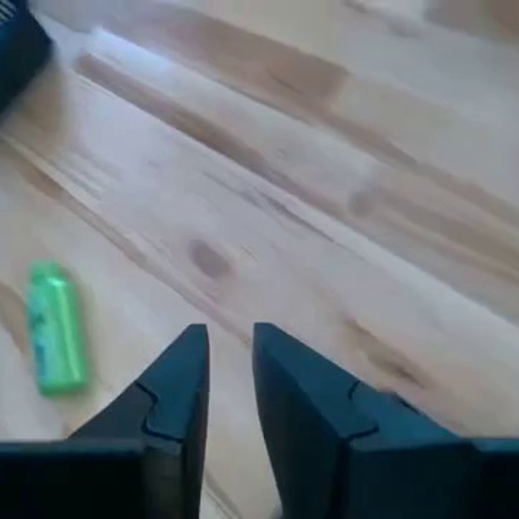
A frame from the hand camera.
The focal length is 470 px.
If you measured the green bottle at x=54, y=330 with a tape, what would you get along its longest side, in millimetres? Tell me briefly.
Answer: The maximum extent of the green bottle at x=54, y=330 is roughly 100 mm.
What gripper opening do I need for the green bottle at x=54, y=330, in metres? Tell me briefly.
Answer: The true width of the green bottle at x=54, y=330 is 0.036 m.
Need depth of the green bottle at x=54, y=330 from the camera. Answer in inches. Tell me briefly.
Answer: The distance from the camera to the green bottle at x=54, y=330 is 12.8 in.
